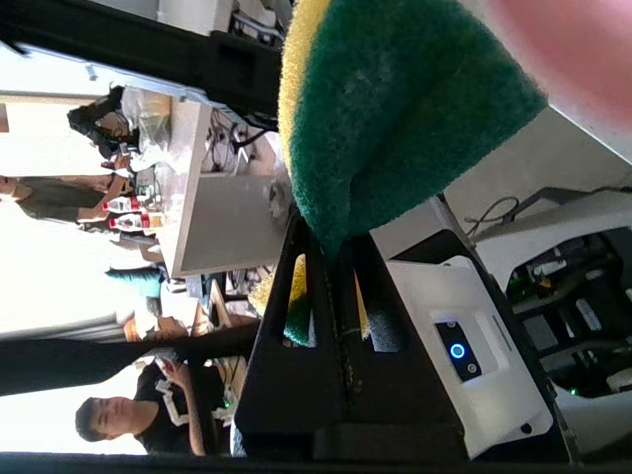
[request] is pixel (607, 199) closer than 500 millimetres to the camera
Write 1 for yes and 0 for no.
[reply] 0
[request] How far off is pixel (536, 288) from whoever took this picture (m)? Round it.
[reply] Close to 1.08 metres.
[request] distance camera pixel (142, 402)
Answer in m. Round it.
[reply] Its depth is about 2.00 metres.
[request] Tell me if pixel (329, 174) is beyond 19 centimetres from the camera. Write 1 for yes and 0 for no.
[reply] 0
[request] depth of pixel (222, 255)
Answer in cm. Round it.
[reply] It's about 181 centimetres away.
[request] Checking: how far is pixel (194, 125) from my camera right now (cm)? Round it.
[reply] Maybe 128 centimetres.
